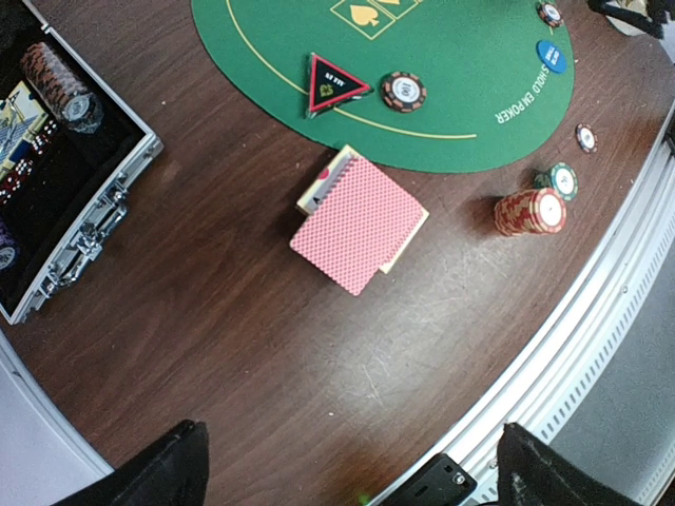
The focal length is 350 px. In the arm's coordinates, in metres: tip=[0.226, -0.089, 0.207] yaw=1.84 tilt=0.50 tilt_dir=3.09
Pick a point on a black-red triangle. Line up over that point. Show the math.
Black-red triangle: at (333, 86)
Spot straight below the gripper: (308, 338)
Error right in the image ~ 0.017 m
Error up in the image ~ 0.218 m
Image right, in the arm's axes = (cos(yaw), sin(yaw)) = (cos(1.84), sin(1.84)) = (-0.266, 0.964)
Image up, in the arm's axes = (-sin(yaw), cos(yaw)) = (-0.964, -0.266)
Move = error right * image right + error up * image up = 0.017 * (-0.266, 0.964) + 0.218 * (-0.964, -0.266) = (-0.215, -0.042) m
Target = tip + move = (0.226, -0.089) + (-0.215, -0.042) = (0.011, -0.131) m
Length of the move = sqrt((-0.215)**2 + (-0.042)**2) = 0.219 m
Lined up before moving (within 0.02 m)? 0.219 >= 0.02, so no
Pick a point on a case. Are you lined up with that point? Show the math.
Case: at (80, 163)
Spot straight below the gripper: (308, 338)
Error right in the image ~ -0.207 m
Error up in the image ~ 0.146 m
Image right, in the arm's axes = (cos(yaw), sin(yaw)) = (cos(1.84), sin(1.84)) = (-0.266, 0.964)
Image up, in the arm's axes = (-sin(yaw), cos(yaw)) = (-0.964, -0.266)
Move = error right * image right + error up * image up = -0.207 * (-0.266, 0.964) + 0.146 * (-0.964, -0.266) = (-0.086, -0.238) m
Target = tip + move = (0.226, -0.089) + (-0.086, -0.238) = (0.140, -0.327) m
Length of the move = sqrt((-0.086)**2 + (-0.238)**2) = 0.253 m
Lined up (within 0.02 m)? 0.253 >= 0.02, so no
